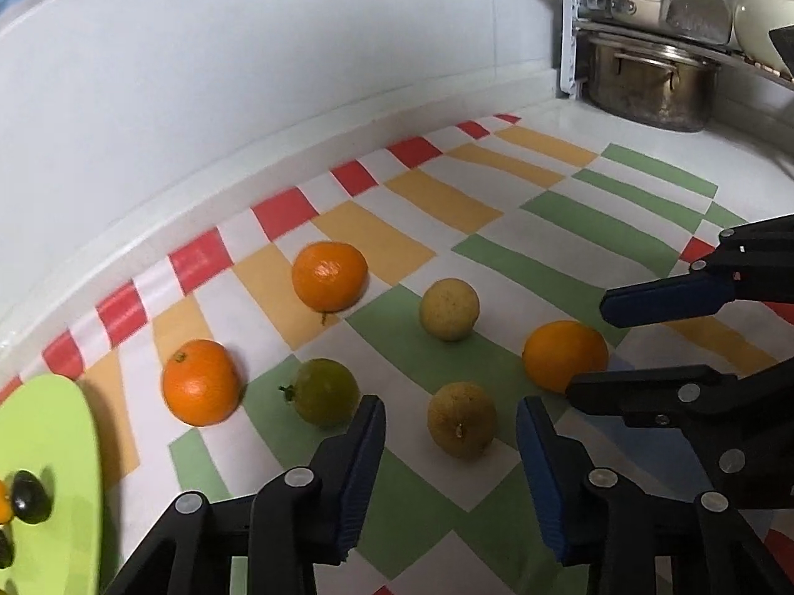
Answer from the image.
Which way in the image would the small orange fruit near (202, 386) need to slide to cover the brown round fruit near (459, 412), left or right?
=> right
Does the small orange fruit near (202, 386) lie within pixel columns width / 2 to width?
=> no
From the camera's view, the green fruit near (324, 392) is on which side of the brown round fruit near (459, 412): left or right?
=> left
